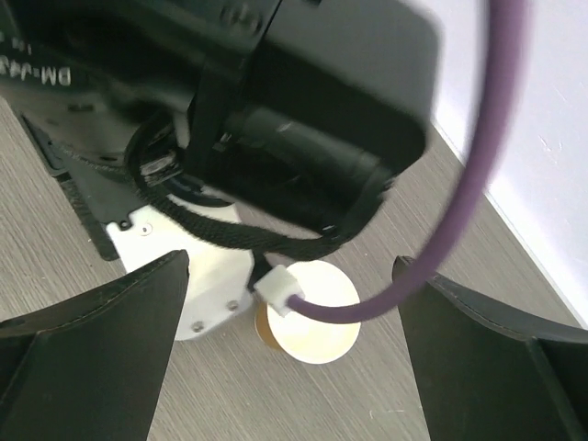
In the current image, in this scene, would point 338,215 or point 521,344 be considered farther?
point 338,215

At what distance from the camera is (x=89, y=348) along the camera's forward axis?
0.260 feet

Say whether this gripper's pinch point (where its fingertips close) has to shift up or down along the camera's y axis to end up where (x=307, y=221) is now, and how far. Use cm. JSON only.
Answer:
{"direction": "up", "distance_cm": 1.7}

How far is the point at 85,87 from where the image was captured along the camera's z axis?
0.296 ft

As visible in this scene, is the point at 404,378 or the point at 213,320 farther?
the point at 404,378

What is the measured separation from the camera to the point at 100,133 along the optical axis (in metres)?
0.106

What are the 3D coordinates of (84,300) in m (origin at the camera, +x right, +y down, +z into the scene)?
(-0.054, 0.021, 0.091)

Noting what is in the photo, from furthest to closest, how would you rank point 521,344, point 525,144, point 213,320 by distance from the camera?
point 525,144 > point 213,320 > point 521,344

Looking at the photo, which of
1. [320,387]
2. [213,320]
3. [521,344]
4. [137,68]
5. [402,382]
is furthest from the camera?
[402,382]

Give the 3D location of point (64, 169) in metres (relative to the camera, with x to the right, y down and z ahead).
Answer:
(-0.117, -0.026, 0.181)

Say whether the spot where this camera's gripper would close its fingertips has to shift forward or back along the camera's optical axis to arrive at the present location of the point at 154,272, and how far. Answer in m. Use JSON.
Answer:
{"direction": "back", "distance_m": 0.033}

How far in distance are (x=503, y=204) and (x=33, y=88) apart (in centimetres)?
66.1

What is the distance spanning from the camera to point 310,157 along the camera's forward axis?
0.094 metres

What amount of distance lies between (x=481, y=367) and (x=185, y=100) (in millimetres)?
93

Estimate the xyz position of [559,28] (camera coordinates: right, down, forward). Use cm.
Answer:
(33.8, -24.6, 45.6)

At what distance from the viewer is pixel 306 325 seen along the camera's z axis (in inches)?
11.84

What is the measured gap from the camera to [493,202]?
1.953 feet

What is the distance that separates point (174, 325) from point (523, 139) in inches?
23.38

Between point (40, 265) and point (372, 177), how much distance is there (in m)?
0.346

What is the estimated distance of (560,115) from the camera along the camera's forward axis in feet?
1.626

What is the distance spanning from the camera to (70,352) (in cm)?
7.3

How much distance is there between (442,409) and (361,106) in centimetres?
8.5

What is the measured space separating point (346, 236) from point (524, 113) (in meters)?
0.554

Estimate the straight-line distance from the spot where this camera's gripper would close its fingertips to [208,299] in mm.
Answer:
55

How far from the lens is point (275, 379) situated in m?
0.366

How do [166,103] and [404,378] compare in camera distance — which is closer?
[166,103]

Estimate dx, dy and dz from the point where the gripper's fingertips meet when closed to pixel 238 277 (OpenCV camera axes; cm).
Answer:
(-2.6, 1.1, 3.5)
